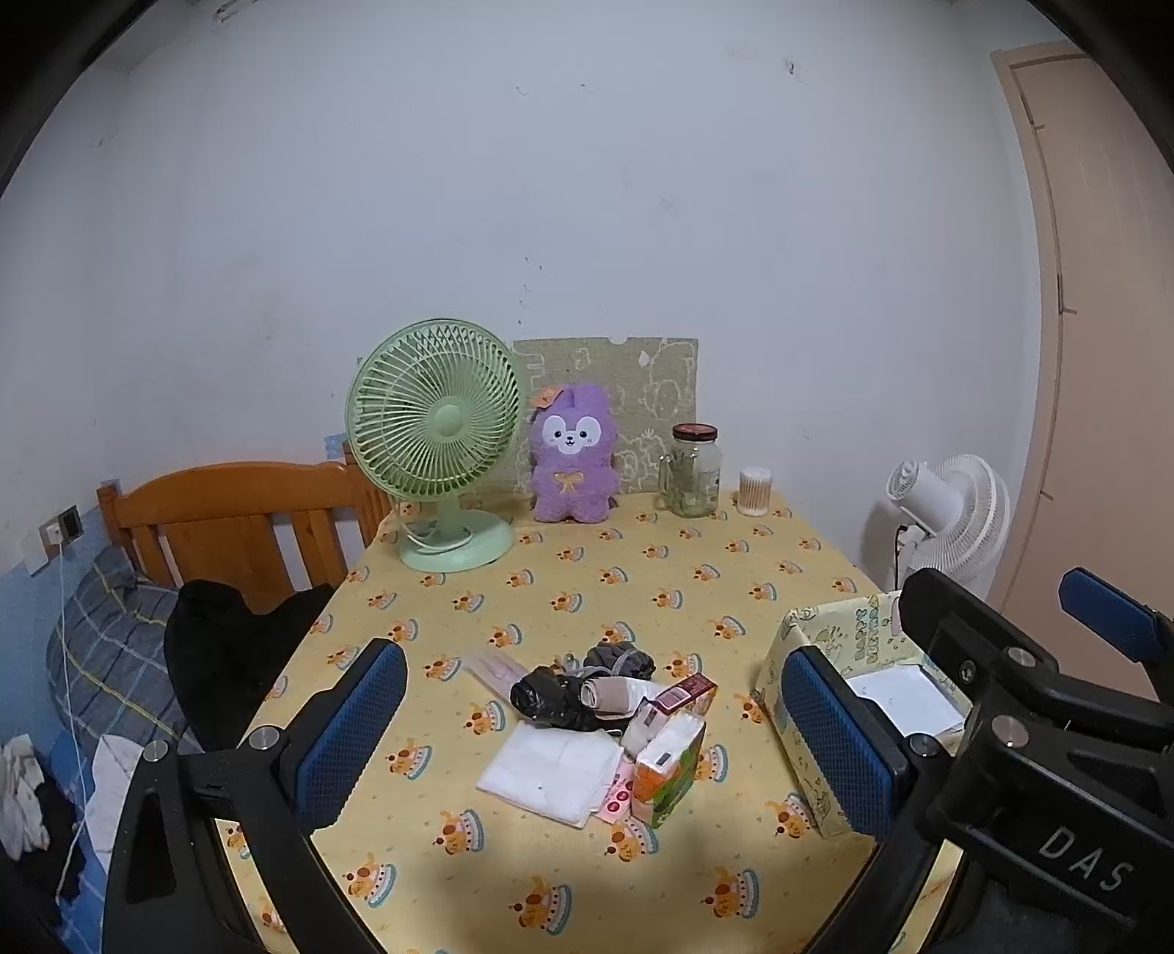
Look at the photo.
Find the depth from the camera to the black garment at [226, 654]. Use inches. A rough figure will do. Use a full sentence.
The range from the camera to the black garment at [226, 654] is 24 inches.
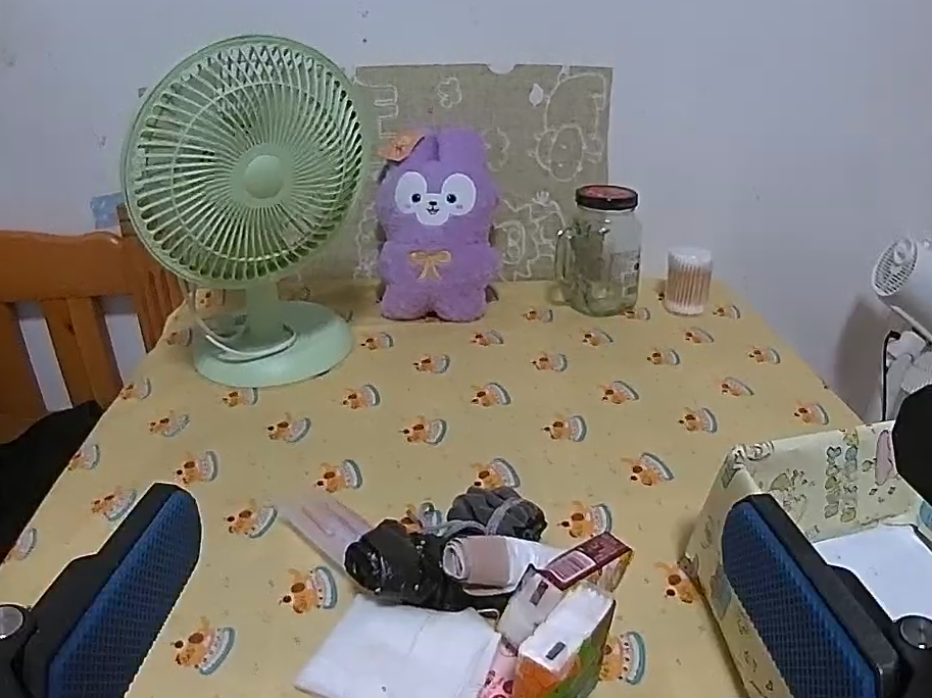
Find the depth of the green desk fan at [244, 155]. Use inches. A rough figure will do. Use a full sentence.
The range from the camera to the green desk fan at [244, 155] is 18 inches.
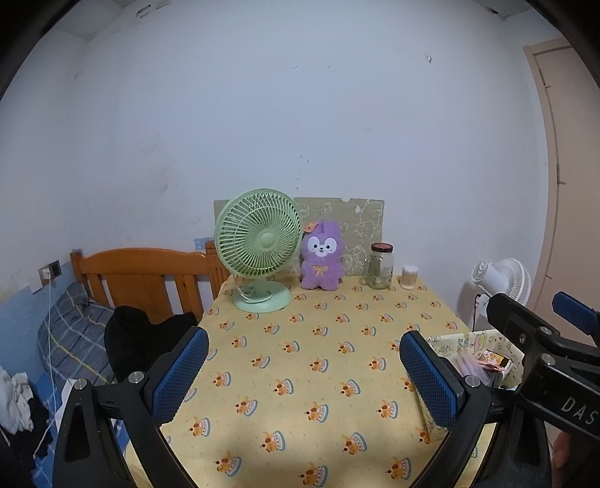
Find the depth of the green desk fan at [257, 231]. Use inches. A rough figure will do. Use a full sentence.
The range from the camera to the green desk fan at [257, 231] is 20 inches.
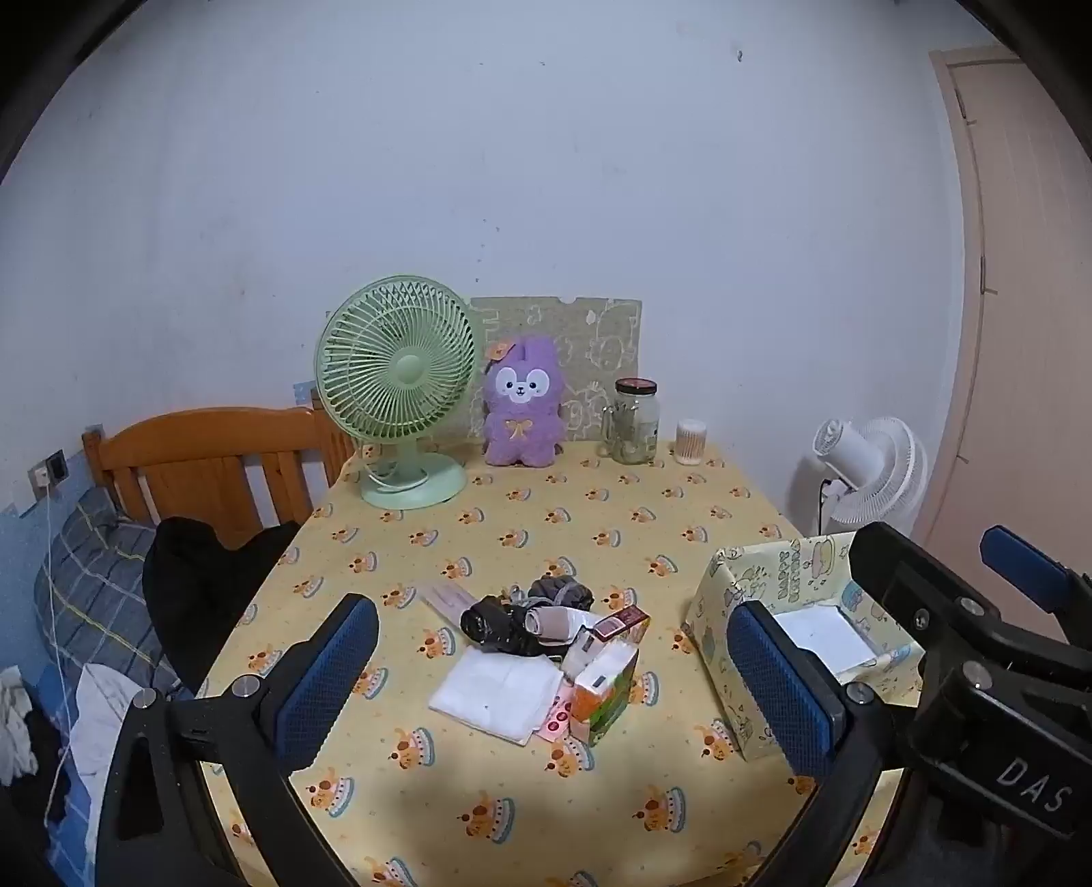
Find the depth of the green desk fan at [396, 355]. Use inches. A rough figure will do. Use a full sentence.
The range from the camera to the green desk fan at [396, 355] is 18 inches.
